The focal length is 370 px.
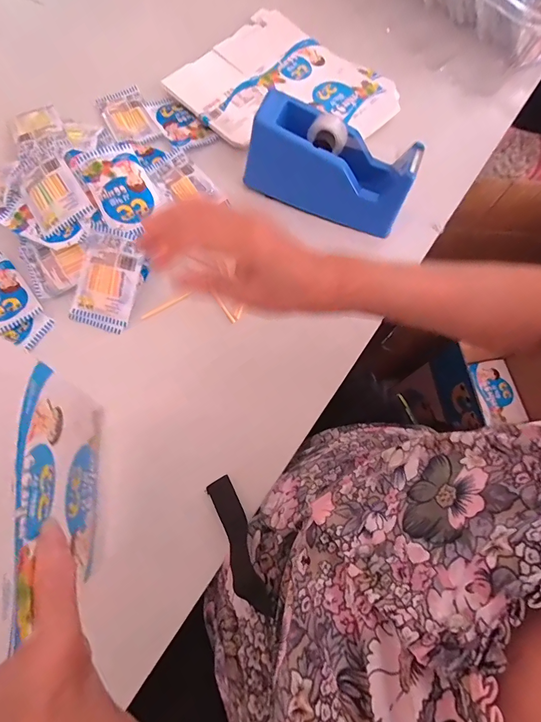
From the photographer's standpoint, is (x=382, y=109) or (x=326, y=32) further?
(x=326, y=32)

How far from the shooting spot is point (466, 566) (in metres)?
0.19

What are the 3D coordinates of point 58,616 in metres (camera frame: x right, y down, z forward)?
(-0.111, 0.134, 0.196)

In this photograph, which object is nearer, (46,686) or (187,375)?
(46,686)

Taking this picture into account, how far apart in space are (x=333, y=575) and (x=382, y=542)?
4.0 cm

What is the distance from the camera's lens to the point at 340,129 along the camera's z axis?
1.399 ft

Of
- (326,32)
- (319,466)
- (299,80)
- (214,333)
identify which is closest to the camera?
(319,466)

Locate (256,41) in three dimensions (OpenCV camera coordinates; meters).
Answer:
(-0.022, -0.492, 0.573)

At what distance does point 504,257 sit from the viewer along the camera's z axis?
3.702ft

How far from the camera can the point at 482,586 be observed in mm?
180

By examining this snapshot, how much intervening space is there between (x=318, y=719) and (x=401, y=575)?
0.08 m

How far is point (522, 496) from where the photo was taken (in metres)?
0.20

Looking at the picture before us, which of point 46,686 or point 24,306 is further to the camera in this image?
point 24,306

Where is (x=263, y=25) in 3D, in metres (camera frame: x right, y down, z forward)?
(-0.012, -0.529, 0.586)

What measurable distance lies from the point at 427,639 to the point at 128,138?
610 mm

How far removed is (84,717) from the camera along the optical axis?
209 mm

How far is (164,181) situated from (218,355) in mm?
251

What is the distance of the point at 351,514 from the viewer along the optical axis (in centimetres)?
27.3

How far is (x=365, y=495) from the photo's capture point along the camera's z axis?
0.916ft

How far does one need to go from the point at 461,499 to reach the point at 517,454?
0.139ft

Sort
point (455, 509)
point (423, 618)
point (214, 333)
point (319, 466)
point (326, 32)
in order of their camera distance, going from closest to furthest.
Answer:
1. point (423, 618)
2. point (455, 509)
3. point (319, 466)
4. point (214, 333)
5. point (326, 32)

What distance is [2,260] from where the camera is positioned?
0.44m

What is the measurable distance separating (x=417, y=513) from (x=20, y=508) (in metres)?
0.23
